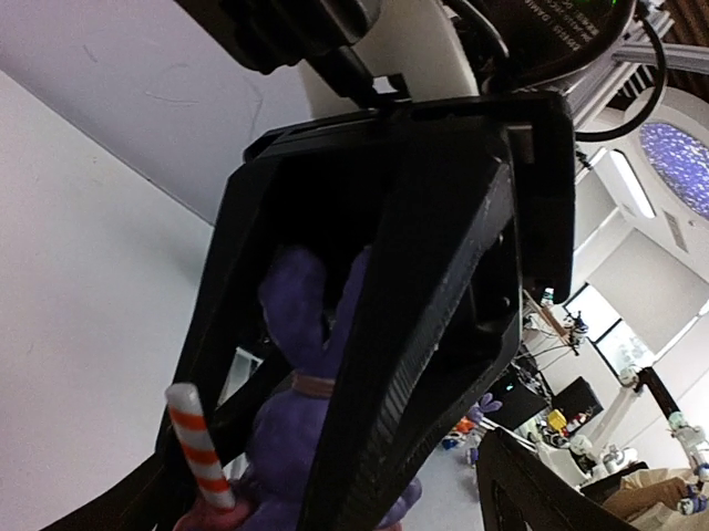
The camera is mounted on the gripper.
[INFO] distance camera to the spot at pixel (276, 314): 0.080 metres
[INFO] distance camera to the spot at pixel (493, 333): 0.087 metres
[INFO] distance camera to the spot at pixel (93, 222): 0.410 metres
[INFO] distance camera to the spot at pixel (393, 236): 0.064 metres
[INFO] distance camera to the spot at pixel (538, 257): 0.093 metres
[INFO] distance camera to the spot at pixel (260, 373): 0.100 metres
